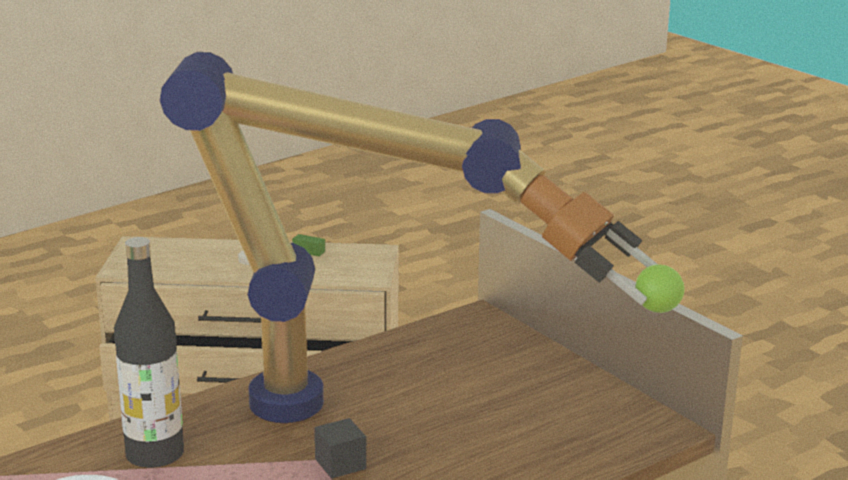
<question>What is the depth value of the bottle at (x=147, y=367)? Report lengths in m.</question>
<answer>1.70 m</answer>
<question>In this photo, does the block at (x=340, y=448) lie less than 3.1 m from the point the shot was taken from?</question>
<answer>Yes</answer>
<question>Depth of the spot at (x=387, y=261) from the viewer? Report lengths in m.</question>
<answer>2.85 m</answer>
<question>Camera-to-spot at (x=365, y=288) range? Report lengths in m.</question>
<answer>2.74 m</answer>
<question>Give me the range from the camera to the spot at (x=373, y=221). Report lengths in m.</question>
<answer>4.54 m</answer>
